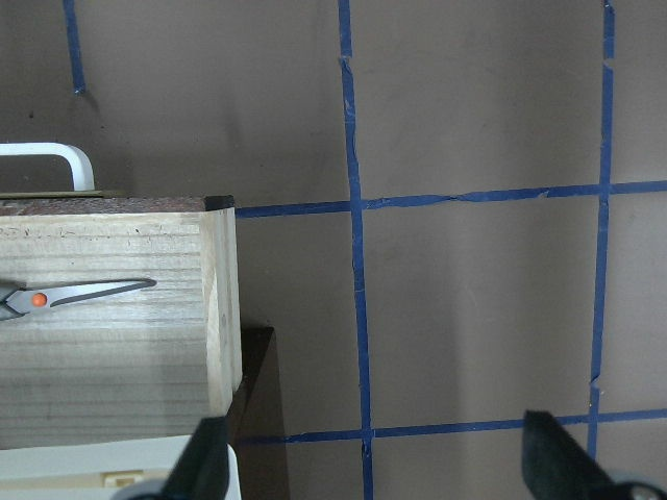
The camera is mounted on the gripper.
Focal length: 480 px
How far laterally do the gripper fingers have to travel to be aligned with the scissors at (19, 301)? Answer in metres. Just the number. Positive means left.
+0.239

For this image, determine the depth of the scissors at (19, 301). Answer in metres. Just the number.
0.346

